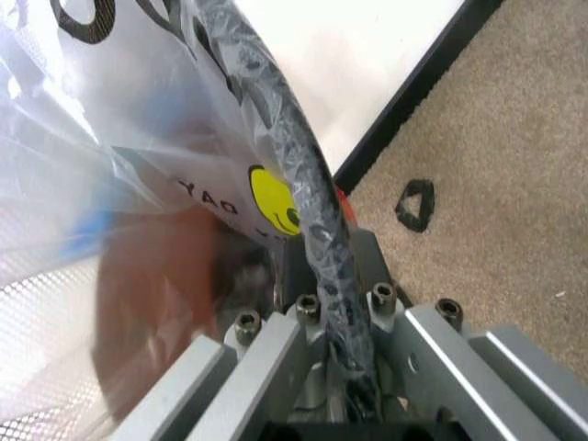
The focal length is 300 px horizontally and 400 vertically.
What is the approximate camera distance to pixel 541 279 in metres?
0.33

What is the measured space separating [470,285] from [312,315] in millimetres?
367

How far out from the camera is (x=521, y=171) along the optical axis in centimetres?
37.5

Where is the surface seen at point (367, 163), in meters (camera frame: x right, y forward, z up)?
(0.136, 0.530, 0.081)

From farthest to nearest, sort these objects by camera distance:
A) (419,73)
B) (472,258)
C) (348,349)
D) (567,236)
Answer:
(419,73), (472,258), (567,236), (348,349)

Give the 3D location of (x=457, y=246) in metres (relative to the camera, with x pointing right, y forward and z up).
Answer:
(0.226, 0.403, -0.023)

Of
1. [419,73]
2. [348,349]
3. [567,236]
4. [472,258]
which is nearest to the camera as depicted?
[348,349]

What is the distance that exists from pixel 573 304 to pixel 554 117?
0.18m

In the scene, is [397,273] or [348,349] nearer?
[348,349]

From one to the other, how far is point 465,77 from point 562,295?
27.1cm

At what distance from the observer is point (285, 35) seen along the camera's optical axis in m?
0.38

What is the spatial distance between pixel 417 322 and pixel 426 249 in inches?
15.28

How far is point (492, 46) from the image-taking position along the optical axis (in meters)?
0.44

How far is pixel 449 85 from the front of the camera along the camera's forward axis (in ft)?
1.56

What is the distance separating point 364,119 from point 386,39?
3.73 inches

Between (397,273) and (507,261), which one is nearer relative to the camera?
(507,261)

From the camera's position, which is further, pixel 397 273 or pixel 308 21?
pixel 397 273

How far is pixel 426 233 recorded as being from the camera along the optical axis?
0.44m

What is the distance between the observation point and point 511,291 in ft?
1.14

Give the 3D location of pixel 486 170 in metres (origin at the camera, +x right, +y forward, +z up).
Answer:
(0.267, 0.404, 0.055)

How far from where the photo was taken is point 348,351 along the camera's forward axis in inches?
3.33

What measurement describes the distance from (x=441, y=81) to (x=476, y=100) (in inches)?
2.60

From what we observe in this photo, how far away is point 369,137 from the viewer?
1.654 feet
